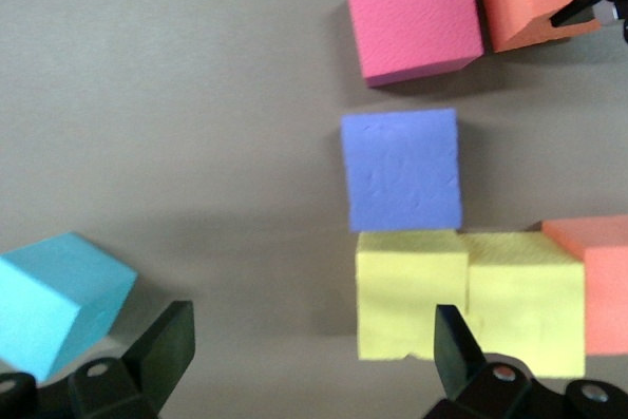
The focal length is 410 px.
Q1. To have a horizontal scan of the image reach the light blue block at pixel (64,289) before the yellow block at pixel (412,271), should it begin at the right or left edge?
A1. left

Q2. If someone who confuses left with right were asked to point at the object on the left here, which would they point at, the orange block at pixel (627,250) or the yellow block at pixel (412,271)?
A2. the orange block

Q3. Reading the image from its right edge, does the light blue block at pixel (64,289) come later than the orange block at pixel (627,250)?
A3. yes

